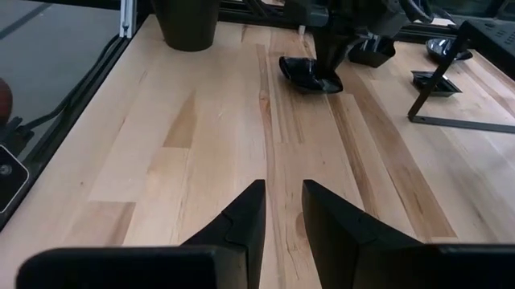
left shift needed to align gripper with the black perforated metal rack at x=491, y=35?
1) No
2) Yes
1
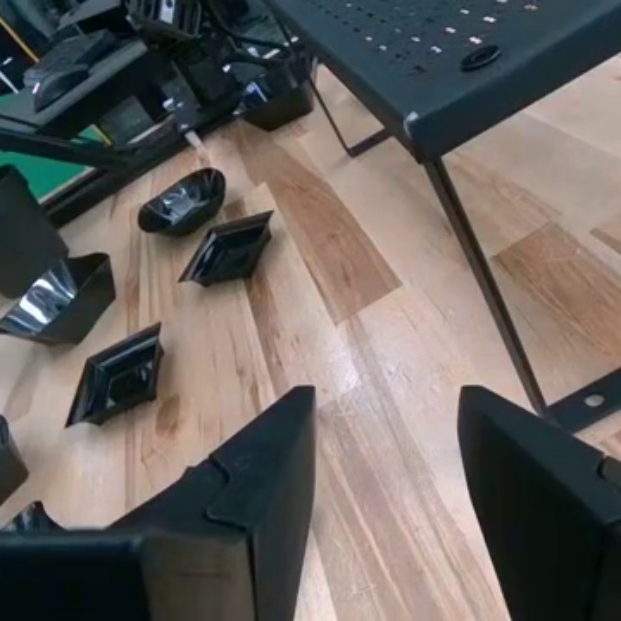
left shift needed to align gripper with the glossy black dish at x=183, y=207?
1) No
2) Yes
2
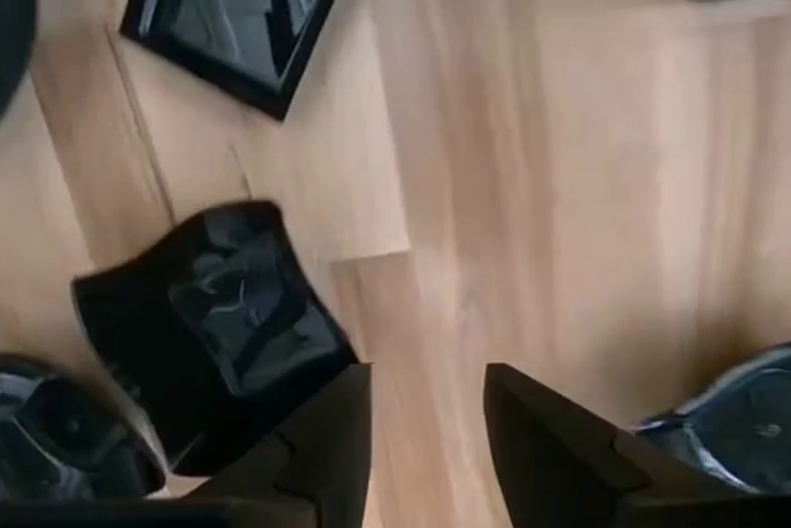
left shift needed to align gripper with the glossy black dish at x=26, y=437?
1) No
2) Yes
2
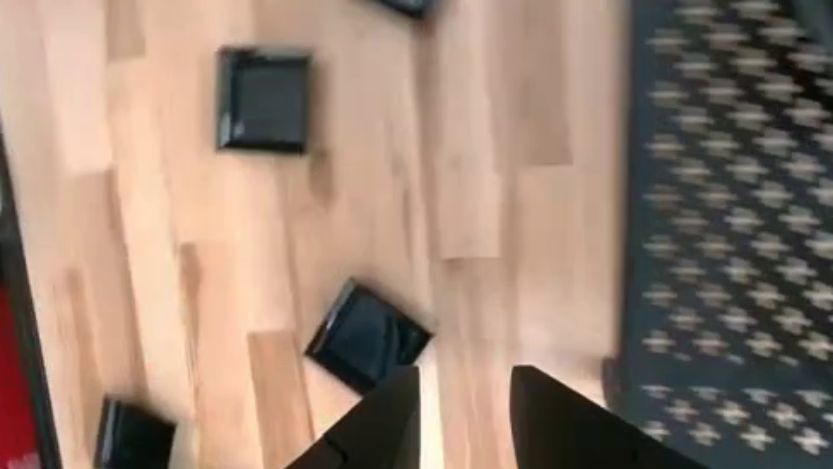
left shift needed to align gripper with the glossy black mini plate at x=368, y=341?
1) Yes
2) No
1
